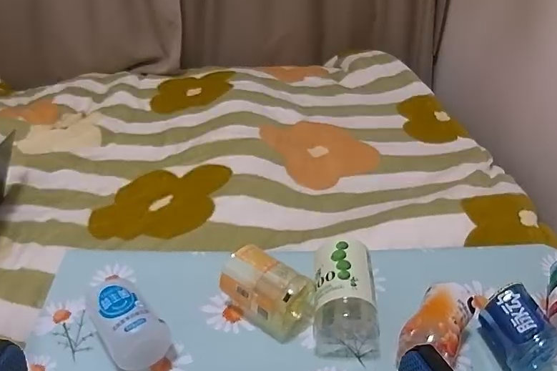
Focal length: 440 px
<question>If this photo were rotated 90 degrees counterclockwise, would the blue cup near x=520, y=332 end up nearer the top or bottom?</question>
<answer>Top</answer>
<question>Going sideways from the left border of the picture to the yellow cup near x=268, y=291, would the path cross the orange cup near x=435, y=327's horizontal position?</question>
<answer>No</answer>
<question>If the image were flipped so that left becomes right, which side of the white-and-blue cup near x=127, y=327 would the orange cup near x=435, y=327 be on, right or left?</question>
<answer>Left</answer>
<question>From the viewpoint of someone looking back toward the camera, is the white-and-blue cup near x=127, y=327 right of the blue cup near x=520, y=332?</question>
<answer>Yes</answer>
